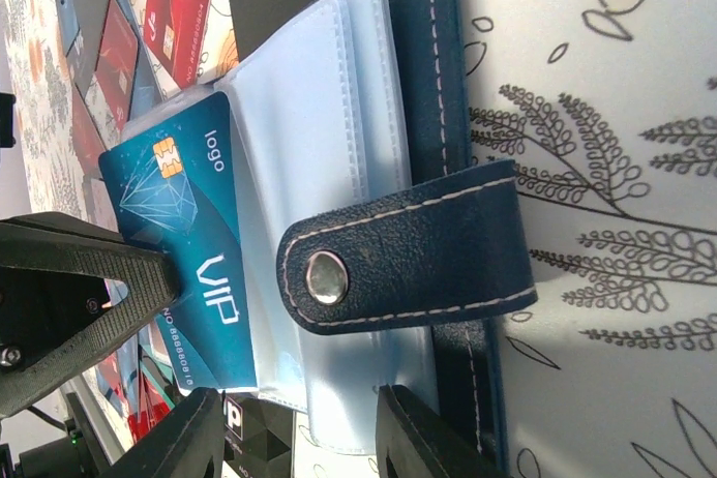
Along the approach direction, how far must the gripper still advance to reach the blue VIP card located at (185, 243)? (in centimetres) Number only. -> 5.1
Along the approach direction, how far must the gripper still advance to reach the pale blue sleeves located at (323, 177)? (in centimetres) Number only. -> 2.2
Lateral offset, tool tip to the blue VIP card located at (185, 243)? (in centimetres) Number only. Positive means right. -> -3.7
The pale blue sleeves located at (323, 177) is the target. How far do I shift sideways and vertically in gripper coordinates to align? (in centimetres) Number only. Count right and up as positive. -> 0.3, 4.5
